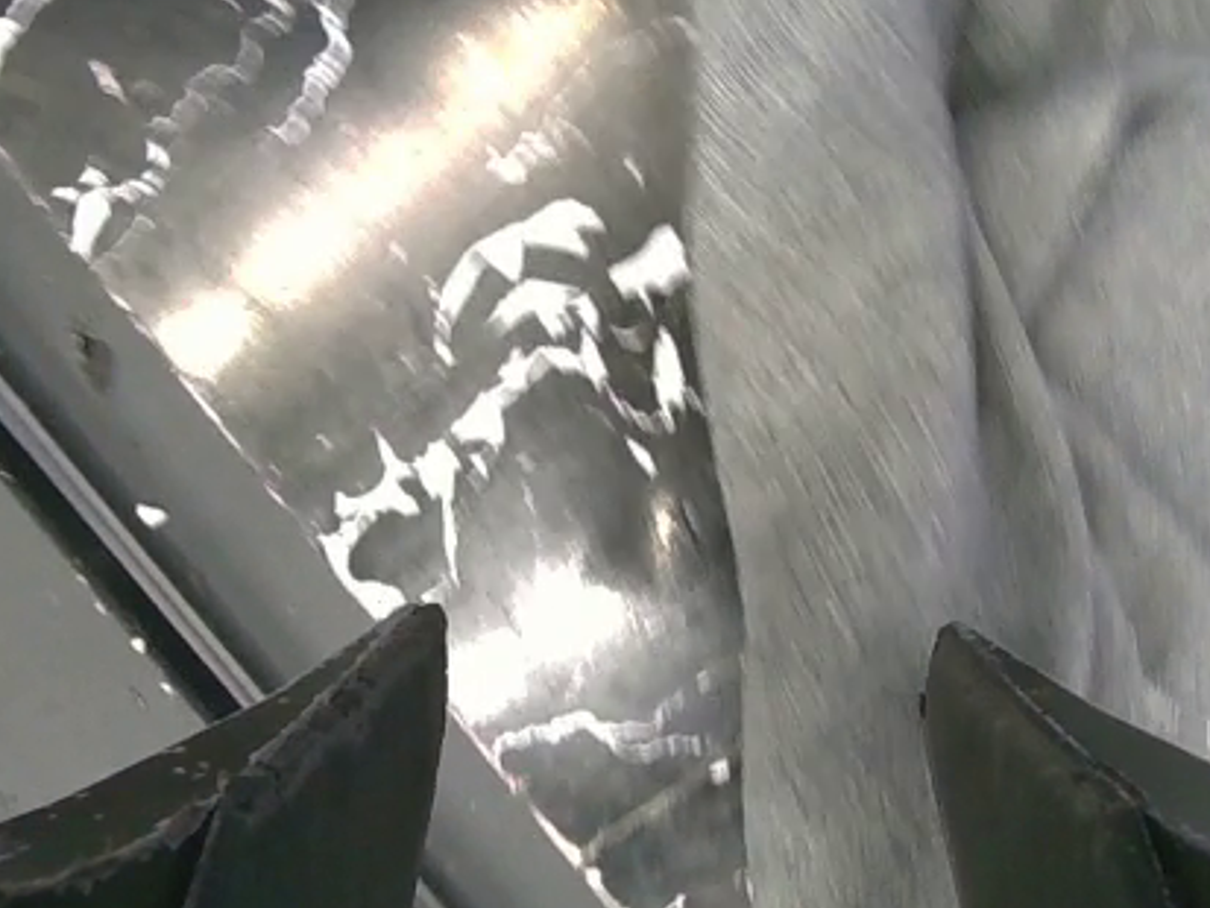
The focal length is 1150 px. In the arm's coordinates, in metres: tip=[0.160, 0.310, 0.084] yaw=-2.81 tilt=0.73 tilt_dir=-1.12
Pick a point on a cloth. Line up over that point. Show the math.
Cloth: at (1152, 200)
Spot straight below the gripper: (719, 543)
Offset right in the picture ≈ 0.077 m
Offset up in the picture ≈ 0.062 m
Picture right, in the arm's axes = (cos(yaw), sin(yaw)) = (cos(-2.81), sin(-2.81)) = (-0.946, -0.326)
Picture up, in the arm's axes = (-sin(yaw), cos(yaw)) = (0.326, -0.946)
Move = offset right × picture right + offset up × picture up = 0.077 × (-0.946, -0.326) + 0.062 × (0.326, -0.946) = (-0.053, -0.084) m
New position = tip + move = (0.160, 0.310) + (-0.053, -0.084) = (0.107, 0.226) m
Length of the move = √((-0.053)² + (-0.084)²) = 0.099 m
Lined up before the move (within 0.02 m)? 0.099 ≥ 0.02, so no
